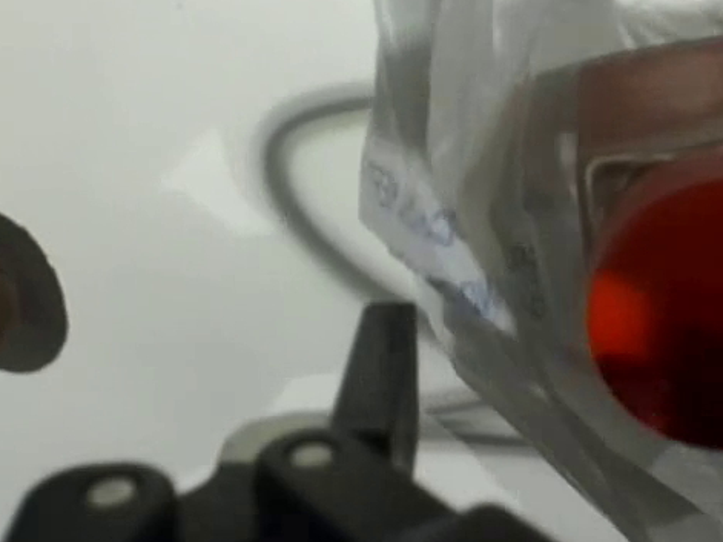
### Please verify whether the lens is less than 100mm from pixel [330, 60]. Yes or no?
no

### Please report how much more distance separates the camera from pixel [209, 264] than from pixel [350, 490]. (in millimeters)
181

### Range to pixel [660, 464] in millimeters?
205

